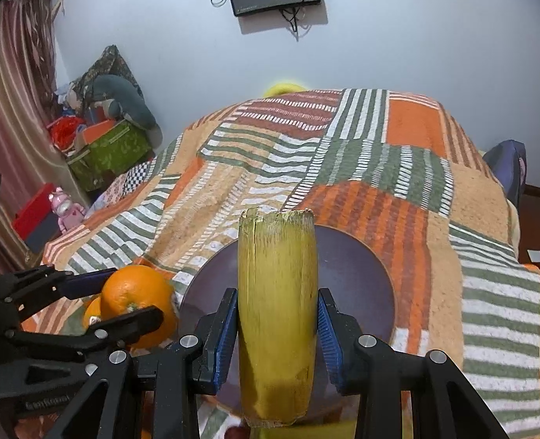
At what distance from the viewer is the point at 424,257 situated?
0.205 metres

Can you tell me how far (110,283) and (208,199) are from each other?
0.686 ft

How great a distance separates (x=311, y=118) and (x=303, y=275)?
16.12 inches

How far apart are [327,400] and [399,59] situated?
1239 mm

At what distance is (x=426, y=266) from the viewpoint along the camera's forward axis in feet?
0.636

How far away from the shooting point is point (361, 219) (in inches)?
10.82

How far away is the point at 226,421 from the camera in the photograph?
0.444 feet

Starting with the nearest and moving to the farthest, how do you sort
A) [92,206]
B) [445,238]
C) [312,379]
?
[312,379]
[445,238]
[92,206]

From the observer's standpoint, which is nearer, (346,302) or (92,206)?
(346,302)

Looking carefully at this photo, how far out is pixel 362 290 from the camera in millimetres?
185

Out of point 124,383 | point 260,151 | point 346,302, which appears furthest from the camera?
point 260,151

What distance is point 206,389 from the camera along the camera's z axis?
0.059 m

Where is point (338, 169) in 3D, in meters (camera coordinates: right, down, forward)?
(0.097, -0.071, 0.327)

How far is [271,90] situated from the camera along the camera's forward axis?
1098mm

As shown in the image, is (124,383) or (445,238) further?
(445,238)

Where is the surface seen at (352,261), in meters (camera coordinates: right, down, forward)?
(0.075, 0.038, 0.208)

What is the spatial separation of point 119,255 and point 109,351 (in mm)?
244

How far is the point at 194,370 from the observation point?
63mm

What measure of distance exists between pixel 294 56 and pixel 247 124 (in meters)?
0.826

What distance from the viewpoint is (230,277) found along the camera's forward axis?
0.768 feet

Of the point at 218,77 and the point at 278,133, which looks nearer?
the point at 278,133

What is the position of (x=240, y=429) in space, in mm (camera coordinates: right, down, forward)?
(-23, 153, 127)

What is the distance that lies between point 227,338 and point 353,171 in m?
0.292
